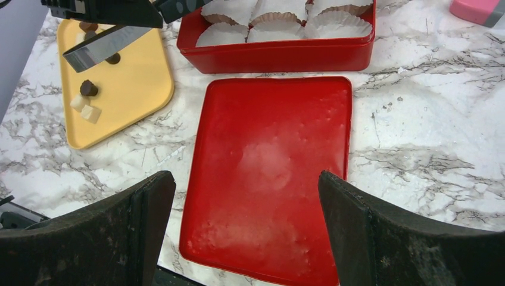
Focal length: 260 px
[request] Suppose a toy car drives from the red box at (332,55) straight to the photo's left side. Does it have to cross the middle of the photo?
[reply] yes
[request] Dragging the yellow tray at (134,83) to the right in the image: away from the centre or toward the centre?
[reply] toward the centre
